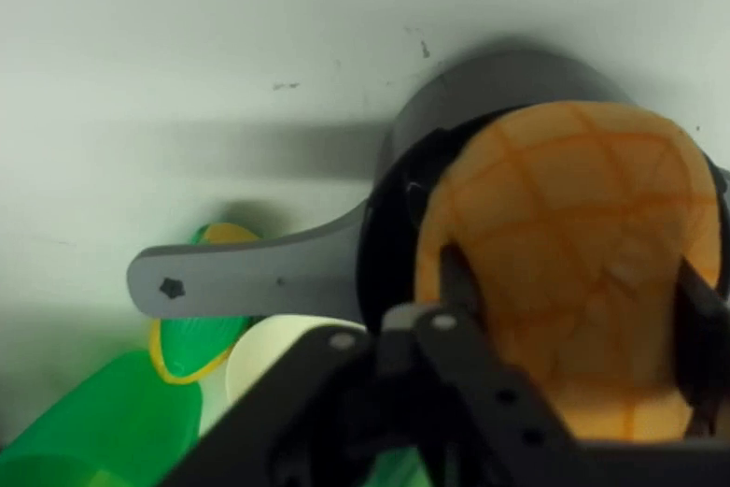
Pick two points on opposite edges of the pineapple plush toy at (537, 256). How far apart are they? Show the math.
Actual span: about 5.8 cm
Endpoints: (420, 232), (675, 286)
Span in pixels = sqrt((675 - 420)^2 + (286 - 232)^2) = 261 px
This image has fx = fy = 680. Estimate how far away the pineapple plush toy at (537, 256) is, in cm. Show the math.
Distance from the camera = focal length * actual span / span in pixels = 680 * 5.8 / 261 = 15.1 cm
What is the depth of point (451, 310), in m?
0.13
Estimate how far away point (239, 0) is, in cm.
26.1
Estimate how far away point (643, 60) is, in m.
0.26
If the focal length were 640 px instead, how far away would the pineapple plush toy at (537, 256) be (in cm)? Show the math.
Distance from the camera = focal length * actual span / span in pixels = 640 * 5.8 / 261 = 14.2 cm
